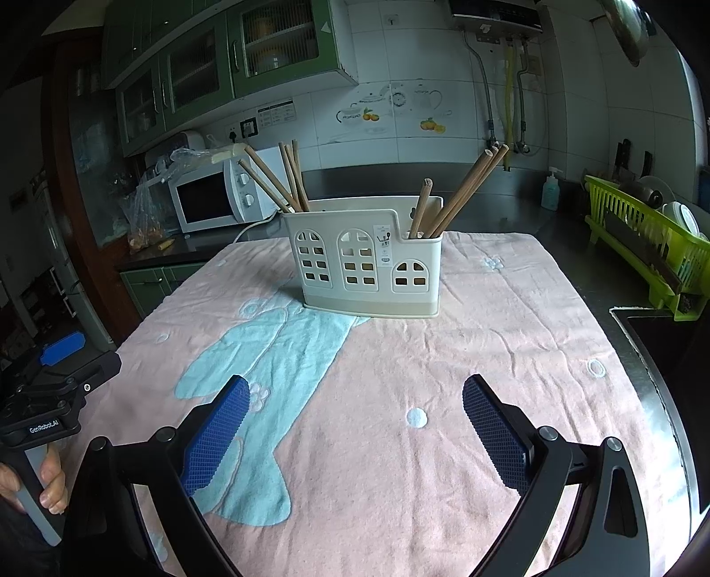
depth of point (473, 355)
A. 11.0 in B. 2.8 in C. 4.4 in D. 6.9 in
A
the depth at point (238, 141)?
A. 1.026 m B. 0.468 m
A
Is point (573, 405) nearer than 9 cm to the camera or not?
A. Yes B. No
B
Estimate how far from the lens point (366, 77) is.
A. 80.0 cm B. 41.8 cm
A
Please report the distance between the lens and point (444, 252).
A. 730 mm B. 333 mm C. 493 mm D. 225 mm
C
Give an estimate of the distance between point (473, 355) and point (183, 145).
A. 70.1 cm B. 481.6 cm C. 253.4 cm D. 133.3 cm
D
